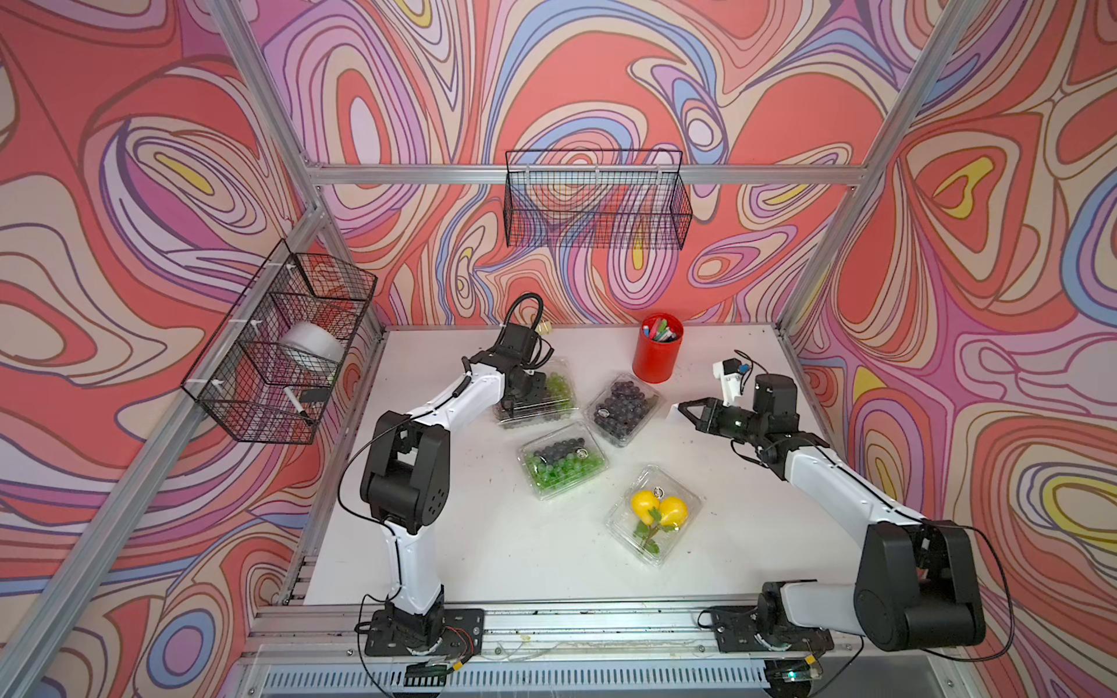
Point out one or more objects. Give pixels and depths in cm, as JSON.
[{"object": "white tape roll in basket", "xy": [315, 339], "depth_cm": 75.4}]
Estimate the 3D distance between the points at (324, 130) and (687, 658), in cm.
120.0
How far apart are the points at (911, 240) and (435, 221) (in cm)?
99.8
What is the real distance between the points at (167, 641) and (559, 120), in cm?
106.4
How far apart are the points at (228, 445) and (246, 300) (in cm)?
24.9
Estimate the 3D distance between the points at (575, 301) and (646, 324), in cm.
24.8
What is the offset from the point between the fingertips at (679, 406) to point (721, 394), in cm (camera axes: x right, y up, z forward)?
5.6, 3.0, -8.2
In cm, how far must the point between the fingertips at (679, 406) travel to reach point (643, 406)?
13.4
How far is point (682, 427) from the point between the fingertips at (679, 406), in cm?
17.5
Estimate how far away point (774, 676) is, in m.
0.726
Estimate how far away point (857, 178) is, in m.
0.919
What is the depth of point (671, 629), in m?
0.765
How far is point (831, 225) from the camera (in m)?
1.014
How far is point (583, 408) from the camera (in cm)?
99.2
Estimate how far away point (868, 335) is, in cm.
91.7
